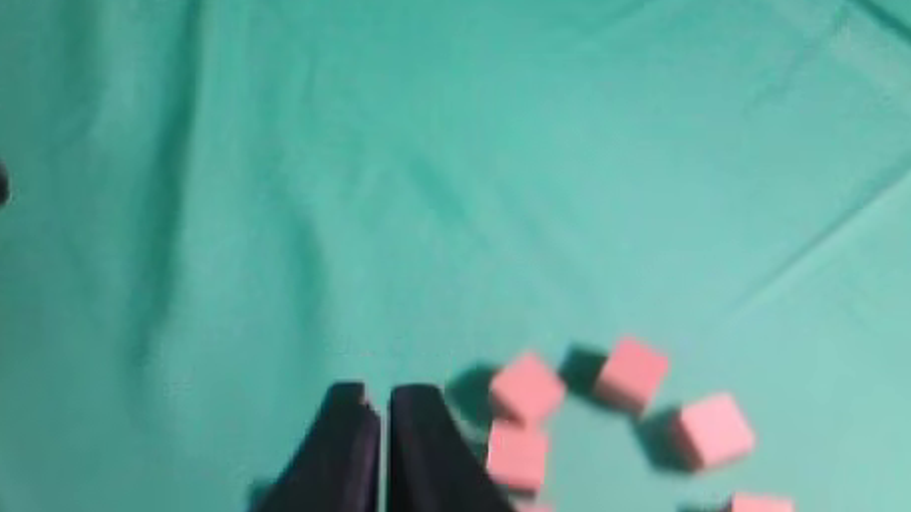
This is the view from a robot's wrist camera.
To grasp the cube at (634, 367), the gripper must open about 2.8 centimetres.
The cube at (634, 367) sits 53.9 centimetres from the camera.
